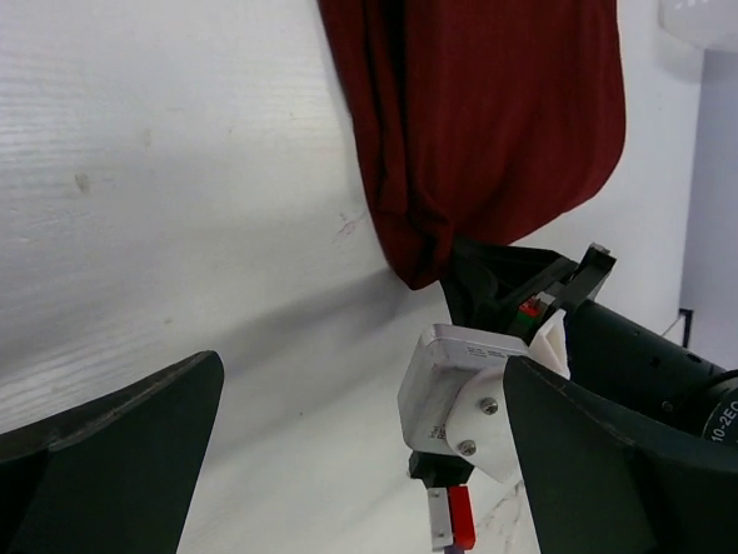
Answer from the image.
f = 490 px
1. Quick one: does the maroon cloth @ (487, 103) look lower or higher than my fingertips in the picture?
The maroon cloth @ (487, 103) is higher in the picture.
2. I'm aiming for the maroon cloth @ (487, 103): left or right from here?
Going by the photo, right.
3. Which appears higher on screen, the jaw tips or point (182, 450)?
The jaw tips are higher in the picture.
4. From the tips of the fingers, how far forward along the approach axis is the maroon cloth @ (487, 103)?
0.21 m from the fingertips.
